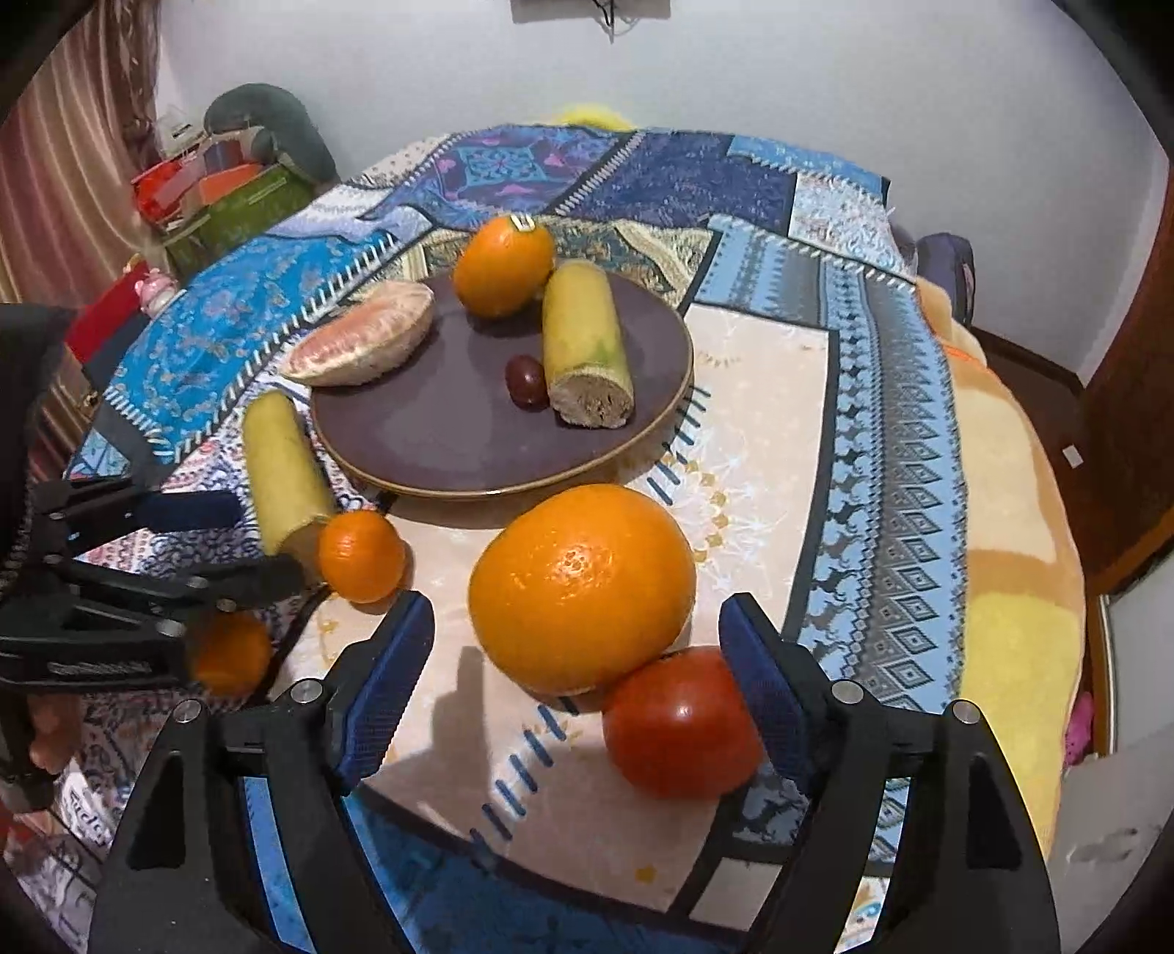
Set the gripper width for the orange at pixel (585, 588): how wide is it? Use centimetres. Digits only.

6.1

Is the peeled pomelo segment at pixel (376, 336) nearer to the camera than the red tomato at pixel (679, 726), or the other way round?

red tomato

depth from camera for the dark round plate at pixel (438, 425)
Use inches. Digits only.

8.0

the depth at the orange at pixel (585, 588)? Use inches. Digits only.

4.1

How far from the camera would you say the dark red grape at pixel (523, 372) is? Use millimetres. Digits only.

200

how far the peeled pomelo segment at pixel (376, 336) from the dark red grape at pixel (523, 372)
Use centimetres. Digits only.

8.2

